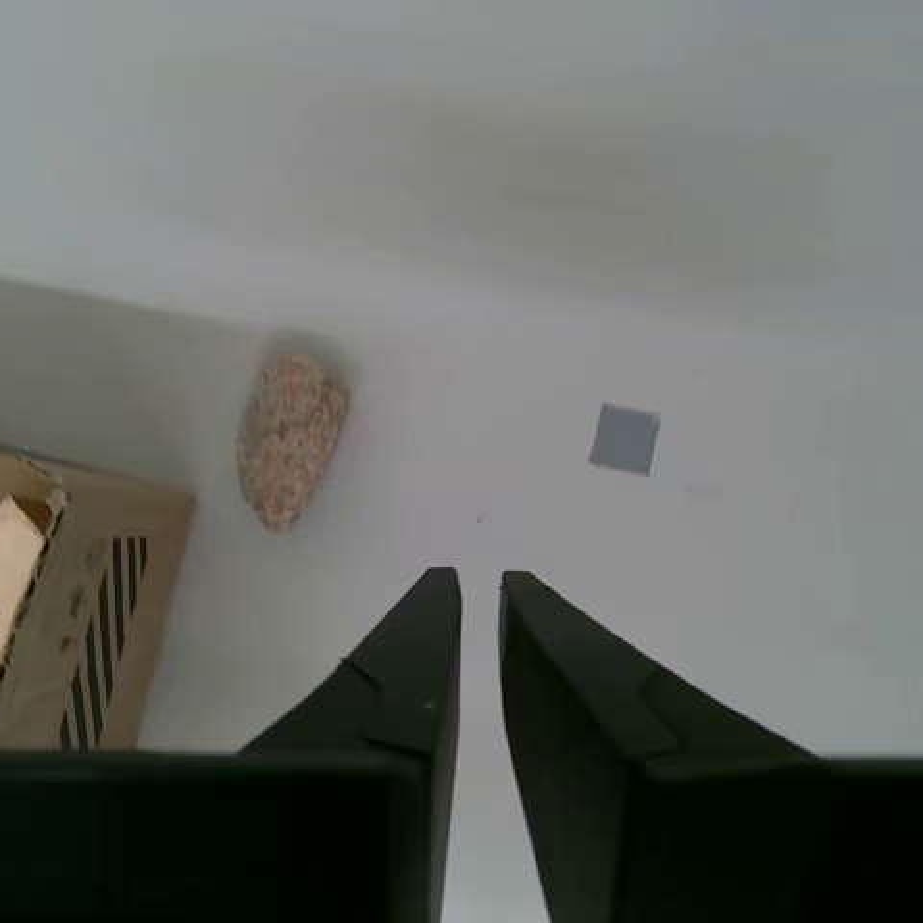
- depth from camera for the rock at pixel [295, 412]
Use inches. A rough figure will do.
- 12in
- What's the real length of the rock at pixel [295, 412], longest dimension? Use inches. A rough figure will do.
- 3in
